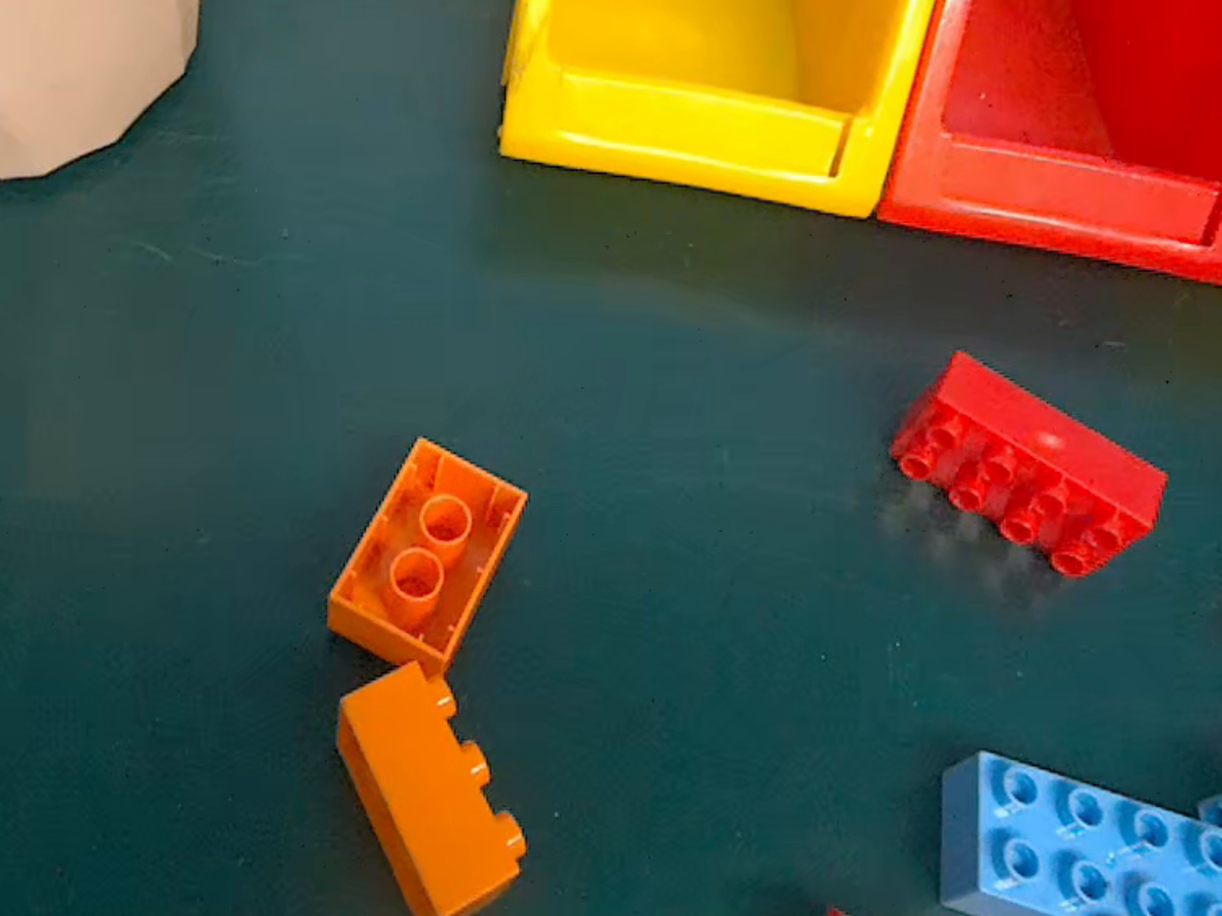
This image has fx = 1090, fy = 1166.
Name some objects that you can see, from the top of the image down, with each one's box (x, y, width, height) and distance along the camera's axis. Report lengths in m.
1. red toy brick: [892, 353, 275, 225], 0.300 m
2. orange toy brick: [327, 439, 199, 238], 0.276 m

